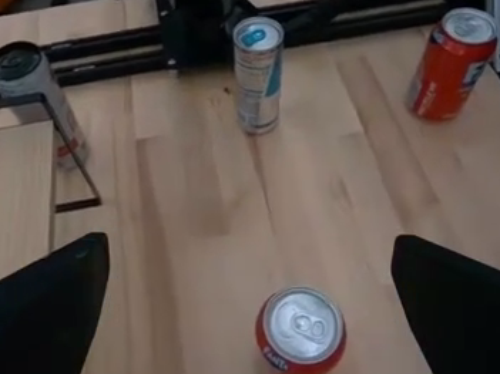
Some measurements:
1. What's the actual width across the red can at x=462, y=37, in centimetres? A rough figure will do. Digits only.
6
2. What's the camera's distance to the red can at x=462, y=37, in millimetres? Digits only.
468
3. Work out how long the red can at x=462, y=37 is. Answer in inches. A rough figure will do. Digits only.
5
